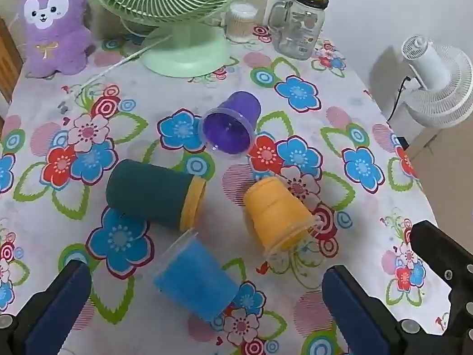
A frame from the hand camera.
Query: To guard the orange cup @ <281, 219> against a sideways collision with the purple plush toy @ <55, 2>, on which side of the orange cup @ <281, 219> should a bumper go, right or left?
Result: left
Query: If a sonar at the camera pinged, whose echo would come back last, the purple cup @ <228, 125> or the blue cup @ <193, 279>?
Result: the purple cup
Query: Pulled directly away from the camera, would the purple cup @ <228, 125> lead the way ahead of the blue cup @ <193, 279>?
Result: yes
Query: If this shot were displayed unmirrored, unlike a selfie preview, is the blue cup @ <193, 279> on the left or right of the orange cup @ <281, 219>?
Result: left
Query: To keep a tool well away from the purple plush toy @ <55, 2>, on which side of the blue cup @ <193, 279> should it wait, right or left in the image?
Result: right
